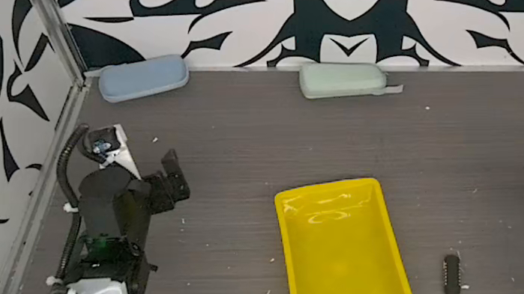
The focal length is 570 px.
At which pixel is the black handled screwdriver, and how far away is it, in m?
(450, 269), 0.923 m
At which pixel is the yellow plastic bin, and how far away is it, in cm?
(345, 273), 93.0 cm
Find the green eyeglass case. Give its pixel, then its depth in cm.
(316, 81), 117.1 cm
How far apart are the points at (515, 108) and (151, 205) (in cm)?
75.8
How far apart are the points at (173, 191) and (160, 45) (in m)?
0.51
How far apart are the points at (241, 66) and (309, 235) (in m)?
0.47
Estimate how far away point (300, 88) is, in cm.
117.4
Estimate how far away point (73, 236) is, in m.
0.66
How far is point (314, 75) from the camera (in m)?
1.19
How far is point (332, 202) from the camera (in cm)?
102.4
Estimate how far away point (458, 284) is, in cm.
90.4
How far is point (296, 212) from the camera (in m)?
1.01
